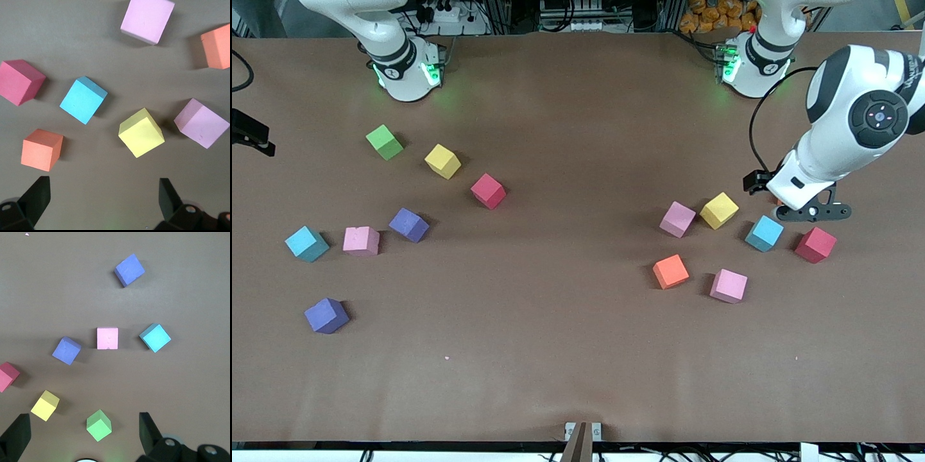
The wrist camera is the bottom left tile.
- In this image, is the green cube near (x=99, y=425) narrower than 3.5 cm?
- no
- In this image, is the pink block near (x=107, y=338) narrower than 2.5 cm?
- no
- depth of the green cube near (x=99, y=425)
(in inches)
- Looks like 23.2 in.
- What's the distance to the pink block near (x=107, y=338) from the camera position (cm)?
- 53.5 cm.
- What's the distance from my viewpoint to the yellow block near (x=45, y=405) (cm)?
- About 57.6 cm.
